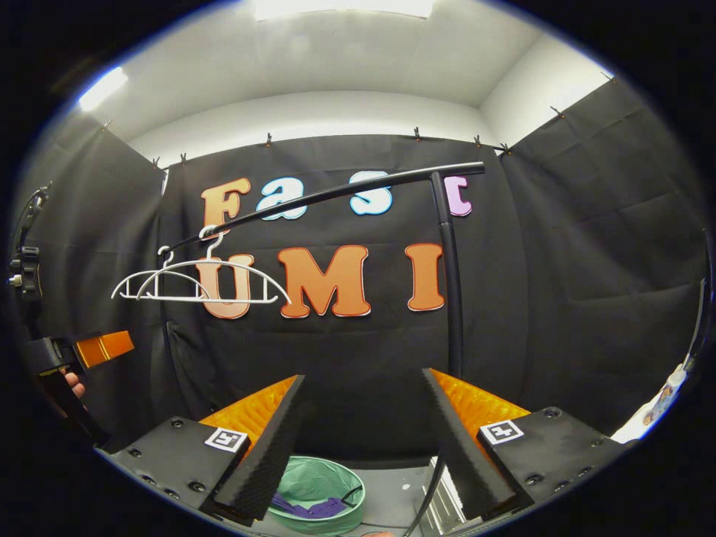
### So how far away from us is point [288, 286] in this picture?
99.2 cm

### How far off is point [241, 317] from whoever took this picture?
98.0 cm

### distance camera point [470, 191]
106.4 cm

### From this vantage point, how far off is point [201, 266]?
101.2 cm

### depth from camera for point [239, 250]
101.2 cm

